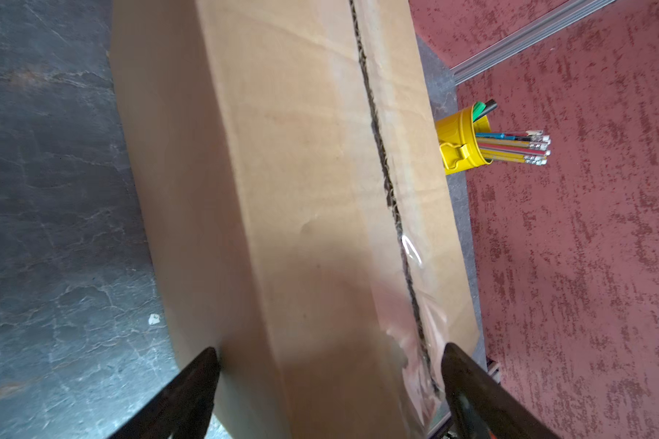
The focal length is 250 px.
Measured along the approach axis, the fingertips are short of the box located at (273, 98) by 0.02 metres.
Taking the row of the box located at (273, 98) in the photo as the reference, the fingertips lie below it.
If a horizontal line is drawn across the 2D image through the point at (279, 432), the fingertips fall above it.
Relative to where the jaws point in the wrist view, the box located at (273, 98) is 0.08 metres up.
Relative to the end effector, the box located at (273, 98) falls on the left.
